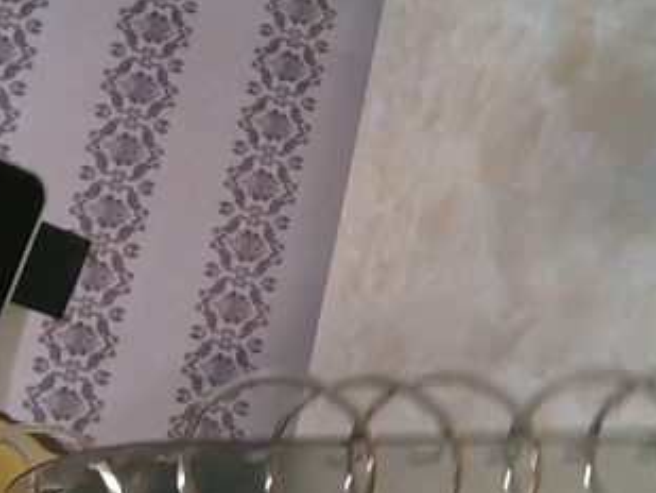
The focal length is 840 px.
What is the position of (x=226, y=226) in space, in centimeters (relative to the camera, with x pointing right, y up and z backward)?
(-9.7, 1.9, -78.7)

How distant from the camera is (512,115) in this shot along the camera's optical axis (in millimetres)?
483

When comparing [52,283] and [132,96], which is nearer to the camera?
[52,283]

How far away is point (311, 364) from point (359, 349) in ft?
0.399

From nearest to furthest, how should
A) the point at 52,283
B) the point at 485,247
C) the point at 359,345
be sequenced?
the point at 52,283
the point at 485,247
the point at 359,345

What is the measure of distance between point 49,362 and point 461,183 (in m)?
0.411

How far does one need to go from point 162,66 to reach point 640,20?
0.495 m

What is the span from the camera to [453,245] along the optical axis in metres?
0.517

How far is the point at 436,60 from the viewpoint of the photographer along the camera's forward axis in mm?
628

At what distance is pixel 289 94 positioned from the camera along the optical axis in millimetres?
817

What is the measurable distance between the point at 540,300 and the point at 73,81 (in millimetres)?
514

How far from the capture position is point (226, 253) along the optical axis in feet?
2.574

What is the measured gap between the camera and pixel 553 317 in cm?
39.4

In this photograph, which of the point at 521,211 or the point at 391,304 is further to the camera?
the point at 391,304

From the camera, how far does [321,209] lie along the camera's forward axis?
80.9cm

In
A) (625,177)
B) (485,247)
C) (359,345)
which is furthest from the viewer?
(359,345)

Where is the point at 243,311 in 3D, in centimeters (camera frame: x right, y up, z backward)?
(-8.1, -6.1, -78.4)

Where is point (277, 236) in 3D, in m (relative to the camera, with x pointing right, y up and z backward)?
(-0.050, 0.009, -0.801)

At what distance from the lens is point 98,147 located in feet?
2.486

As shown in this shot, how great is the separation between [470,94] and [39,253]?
0.398 metres

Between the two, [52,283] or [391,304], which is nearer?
[52,283]

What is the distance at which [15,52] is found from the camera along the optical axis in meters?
0.741

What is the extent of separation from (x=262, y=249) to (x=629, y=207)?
0.474 meters
